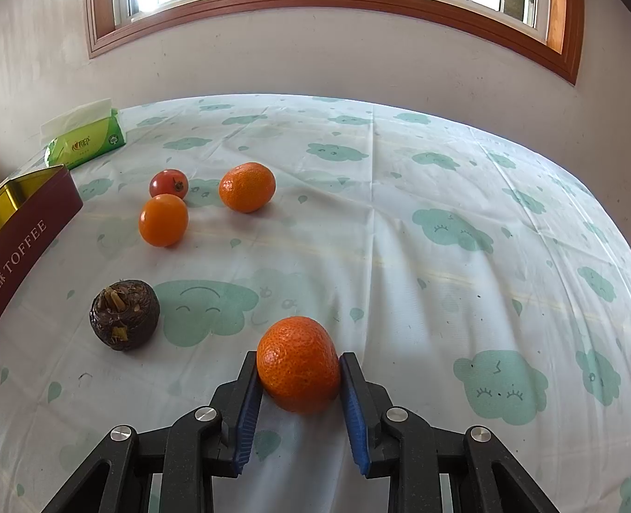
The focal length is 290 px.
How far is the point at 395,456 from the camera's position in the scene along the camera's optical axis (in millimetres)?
58

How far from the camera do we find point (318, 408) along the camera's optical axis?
0.10 meters

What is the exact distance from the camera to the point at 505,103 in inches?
21.63

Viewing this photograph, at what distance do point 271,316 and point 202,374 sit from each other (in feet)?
0.15

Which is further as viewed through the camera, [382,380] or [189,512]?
[382,380]

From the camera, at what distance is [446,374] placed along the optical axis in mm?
122

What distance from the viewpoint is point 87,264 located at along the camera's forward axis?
0.17 meters

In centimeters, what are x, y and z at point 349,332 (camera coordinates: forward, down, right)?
(13.8, 3.7, 1.7)

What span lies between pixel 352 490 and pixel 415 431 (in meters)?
0.05

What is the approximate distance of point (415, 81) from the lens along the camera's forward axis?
0.59 meters

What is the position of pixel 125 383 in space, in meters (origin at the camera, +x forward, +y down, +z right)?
(0.108, 0.061, -0.095)

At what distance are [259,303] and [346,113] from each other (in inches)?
14.65

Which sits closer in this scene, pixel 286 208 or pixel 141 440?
pixel 141 440

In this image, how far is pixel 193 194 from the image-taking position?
0.739 feet

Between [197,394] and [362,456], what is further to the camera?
[197,394]

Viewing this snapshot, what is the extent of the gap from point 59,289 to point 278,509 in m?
0.20

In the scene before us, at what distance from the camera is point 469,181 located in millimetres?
276

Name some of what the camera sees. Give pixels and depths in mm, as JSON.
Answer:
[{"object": "mandarin", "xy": [299, 364], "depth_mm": 91}, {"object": "table", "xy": [437, 274], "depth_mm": 170}]
